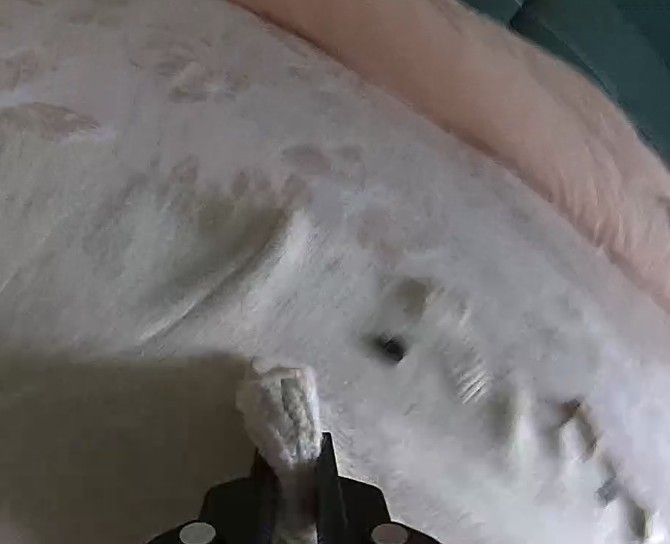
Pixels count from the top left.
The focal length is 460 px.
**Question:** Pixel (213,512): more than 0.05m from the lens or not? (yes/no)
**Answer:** yes

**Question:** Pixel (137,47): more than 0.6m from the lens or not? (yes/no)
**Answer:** no

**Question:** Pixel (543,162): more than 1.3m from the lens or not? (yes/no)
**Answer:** no

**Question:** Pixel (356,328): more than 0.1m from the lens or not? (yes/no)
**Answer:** yes

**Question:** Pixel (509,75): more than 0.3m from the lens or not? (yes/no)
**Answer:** yes

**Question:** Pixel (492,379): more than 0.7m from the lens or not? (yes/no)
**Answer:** no

